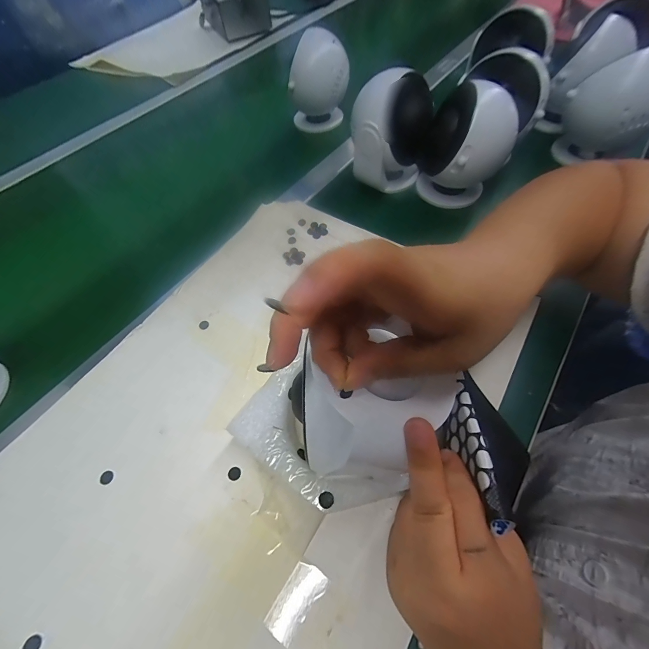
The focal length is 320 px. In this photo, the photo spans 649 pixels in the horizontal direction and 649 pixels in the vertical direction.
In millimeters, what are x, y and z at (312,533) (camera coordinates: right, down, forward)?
(-9, 154, 236)

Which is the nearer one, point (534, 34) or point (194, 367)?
point (194, 367)

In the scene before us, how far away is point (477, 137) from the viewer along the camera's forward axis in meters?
0.35

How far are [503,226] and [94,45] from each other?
1.26 metres

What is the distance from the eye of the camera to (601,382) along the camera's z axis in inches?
21.71

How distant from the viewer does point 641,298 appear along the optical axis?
0.21m

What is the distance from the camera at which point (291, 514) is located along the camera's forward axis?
243 millimetres

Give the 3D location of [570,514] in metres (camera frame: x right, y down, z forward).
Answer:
(0.165, 0.127, 0.214)

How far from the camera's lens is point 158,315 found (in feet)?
1.15

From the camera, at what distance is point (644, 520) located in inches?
7.07

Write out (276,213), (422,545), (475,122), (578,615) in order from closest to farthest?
(422,545) → (578,615) → (475,122) → (276,213)

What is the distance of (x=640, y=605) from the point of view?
165 mm

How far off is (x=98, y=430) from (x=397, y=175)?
0.47m

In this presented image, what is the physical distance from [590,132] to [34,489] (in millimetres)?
705

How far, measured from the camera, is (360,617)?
0.688 feet

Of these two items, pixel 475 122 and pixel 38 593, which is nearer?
pixel 38 593

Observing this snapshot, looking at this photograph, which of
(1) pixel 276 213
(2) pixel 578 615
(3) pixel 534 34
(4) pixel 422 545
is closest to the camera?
(4) pixel 422 545

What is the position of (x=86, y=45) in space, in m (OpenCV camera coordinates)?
(-0.656, -0.770, 0.881)

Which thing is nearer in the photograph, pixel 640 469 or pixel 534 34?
pixel 640 469

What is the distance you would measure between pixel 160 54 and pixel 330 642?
3.861 feet

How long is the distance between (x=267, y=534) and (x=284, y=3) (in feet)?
5.02

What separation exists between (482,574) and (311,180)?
2.026ft

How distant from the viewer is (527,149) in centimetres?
47.8
